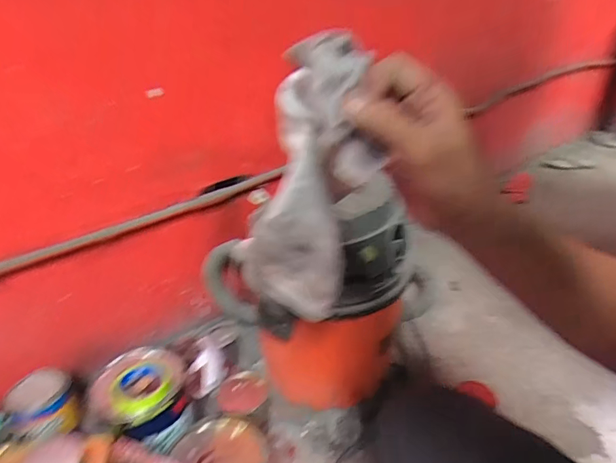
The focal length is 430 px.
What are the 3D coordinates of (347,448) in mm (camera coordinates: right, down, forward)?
(77, 421, 843)

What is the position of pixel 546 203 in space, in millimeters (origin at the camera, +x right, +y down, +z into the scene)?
(836, -98, 1522)

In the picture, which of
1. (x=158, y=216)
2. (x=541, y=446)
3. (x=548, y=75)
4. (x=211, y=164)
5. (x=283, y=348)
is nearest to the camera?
(x=541, y=446)

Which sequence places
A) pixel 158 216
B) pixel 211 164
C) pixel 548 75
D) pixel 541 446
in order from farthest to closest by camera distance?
pixel 548 75, pixel 211 164, pixel 158 216, pixel 541 446

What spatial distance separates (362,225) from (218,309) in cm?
55.9

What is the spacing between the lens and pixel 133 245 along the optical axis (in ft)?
3.015

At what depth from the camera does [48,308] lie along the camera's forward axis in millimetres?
845

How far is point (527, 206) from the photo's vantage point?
4.944ft

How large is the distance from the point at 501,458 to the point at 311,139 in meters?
0.388

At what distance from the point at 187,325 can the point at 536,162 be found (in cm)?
135.2

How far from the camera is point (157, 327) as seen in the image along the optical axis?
1.008 metres

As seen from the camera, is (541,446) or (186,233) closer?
(541,446)

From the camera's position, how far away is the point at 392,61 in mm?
300

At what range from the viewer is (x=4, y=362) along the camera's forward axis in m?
0.833

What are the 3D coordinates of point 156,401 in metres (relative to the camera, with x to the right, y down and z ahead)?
(-0.242, 0.269, 0.691)

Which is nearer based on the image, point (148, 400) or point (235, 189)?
point (148, 400)

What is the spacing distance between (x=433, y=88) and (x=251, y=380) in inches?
28.34

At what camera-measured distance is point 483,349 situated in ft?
3.384

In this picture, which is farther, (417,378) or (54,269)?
(417,378)

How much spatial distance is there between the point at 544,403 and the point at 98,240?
96.9cm

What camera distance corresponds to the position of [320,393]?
2.719 feet

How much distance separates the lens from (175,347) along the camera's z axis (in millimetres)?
1015

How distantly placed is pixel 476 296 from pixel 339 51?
3.438 ft
